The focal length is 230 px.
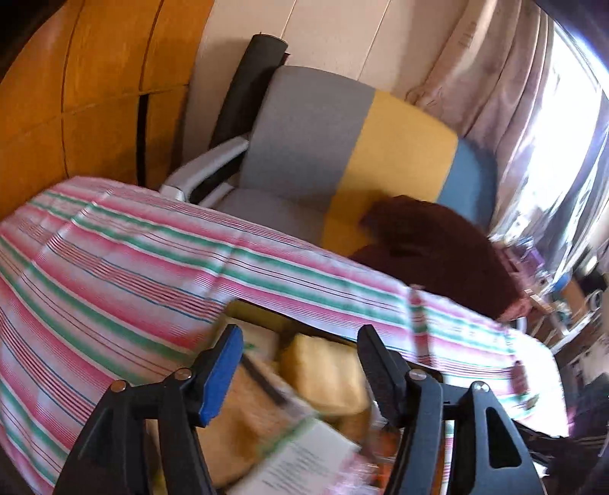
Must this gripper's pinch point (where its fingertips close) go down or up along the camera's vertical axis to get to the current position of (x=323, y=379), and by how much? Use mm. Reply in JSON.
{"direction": "down", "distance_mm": 62}

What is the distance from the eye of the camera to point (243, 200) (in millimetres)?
808

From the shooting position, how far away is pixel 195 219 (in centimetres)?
36.7

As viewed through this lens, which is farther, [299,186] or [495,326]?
[299,186]

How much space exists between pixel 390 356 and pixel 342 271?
0.297m

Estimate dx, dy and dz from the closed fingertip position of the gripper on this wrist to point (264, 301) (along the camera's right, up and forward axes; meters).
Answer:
(-0.045, -0.011, 0.165)

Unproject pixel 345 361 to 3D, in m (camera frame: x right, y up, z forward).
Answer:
(0.044, -0.092, 0.209)

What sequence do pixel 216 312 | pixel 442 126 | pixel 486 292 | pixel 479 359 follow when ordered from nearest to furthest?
pixel 216 312 < pixel 479 359 < pixel 486 292 < pixel 442 126

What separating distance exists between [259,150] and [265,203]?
21.0 cm

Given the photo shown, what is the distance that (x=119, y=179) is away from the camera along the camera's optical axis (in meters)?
0.700

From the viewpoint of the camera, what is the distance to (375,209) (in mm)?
800

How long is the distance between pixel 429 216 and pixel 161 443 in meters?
0.805

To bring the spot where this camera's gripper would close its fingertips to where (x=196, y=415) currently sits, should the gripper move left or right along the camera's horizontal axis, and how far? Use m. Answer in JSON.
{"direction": "left", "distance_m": 0.033}

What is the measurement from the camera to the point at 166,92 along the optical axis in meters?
0.700

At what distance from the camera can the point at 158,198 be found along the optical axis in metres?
0.378

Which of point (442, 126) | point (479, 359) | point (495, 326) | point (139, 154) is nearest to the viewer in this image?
point (479, 359)

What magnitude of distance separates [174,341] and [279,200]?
0.728 metres

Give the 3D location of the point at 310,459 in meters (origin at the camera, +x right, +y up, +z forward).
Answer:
(0.007, -0.141, 0.127)

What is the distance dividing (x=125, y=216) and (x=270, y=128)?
62.9cm

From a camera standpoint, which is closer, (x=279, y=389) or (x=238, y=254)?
(x=279, y=389)

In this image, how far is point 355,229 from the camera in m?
0.868

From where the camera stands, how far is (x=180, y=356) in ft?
0.692

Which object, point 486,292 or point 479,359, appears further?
point 486,292

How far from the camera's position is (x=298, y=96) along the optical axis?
68.9 cm

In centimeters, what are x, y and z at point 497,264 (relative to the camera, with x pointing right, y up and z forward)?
(58.3, 0.4, 50.9)

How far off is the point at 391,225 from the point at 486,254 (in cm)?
34.1

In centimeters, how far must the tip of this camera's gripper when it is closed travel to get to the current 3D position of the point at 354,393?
10.6
